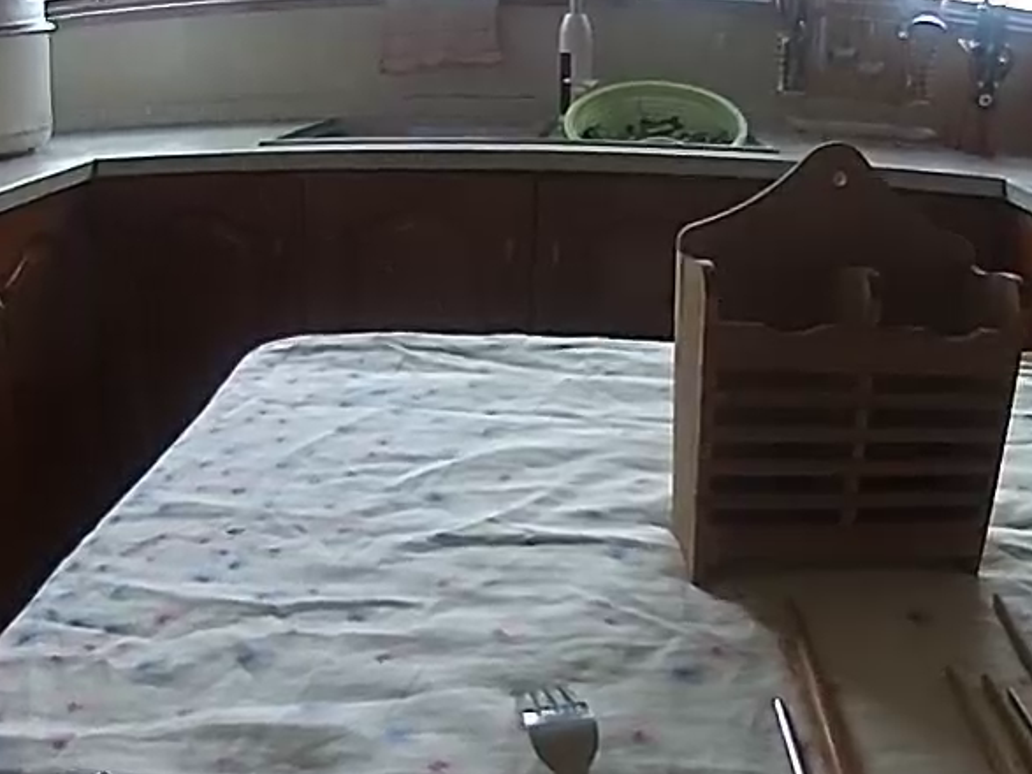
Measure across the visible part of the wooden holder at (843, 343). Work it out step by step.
Actual span ≈ 19.2 cm
Edge pixels: (846, 565), (851, 148)
Apparent span = √((851 − 846)² + (565 − 148)²) = 417 px
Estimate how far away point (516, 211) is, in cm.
157.7
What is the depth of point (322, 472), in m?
0.570
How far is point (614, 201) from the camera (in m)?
1.565
